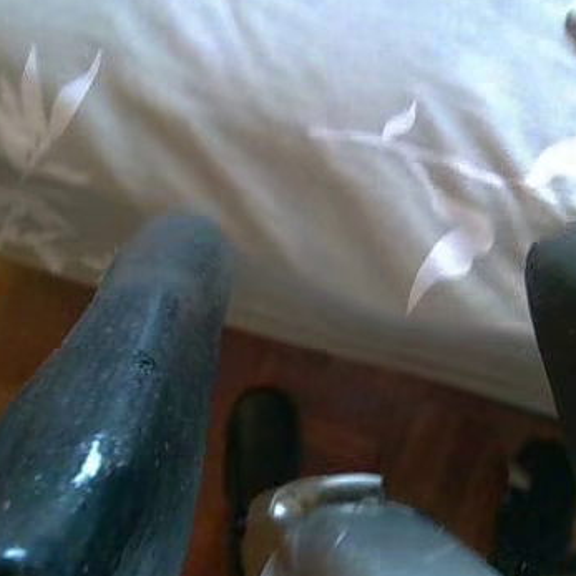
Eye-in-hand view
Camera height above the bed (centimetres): 27.5
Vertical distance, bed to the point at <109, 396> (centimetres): 21.3
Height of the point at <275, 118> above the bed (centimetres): 0.0
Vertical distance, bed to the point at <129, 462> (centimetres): 21.5
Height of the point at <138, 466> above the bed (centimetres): 21.3
